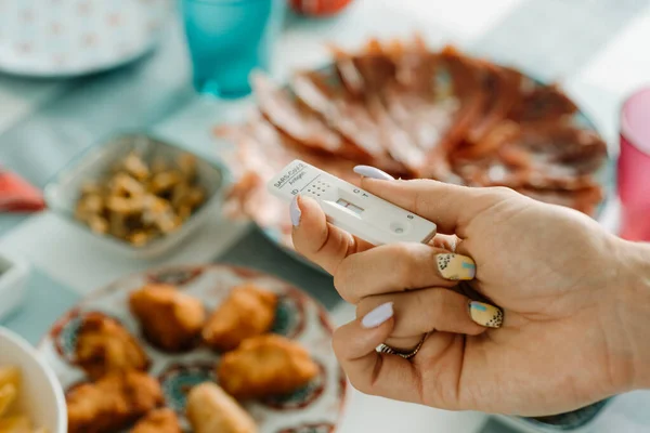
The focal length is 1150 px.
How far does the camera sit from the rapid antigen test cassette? About 45.9 centimetres.
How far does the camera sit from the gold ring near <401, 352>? About 49.8 centimetres.
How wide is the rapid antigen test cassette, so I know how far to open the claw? About 1.7 centimetres.
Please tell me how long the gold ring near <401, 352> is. About 2.0 centimetres.
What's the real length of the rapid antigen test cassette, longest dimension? About 6.6 centimetres.
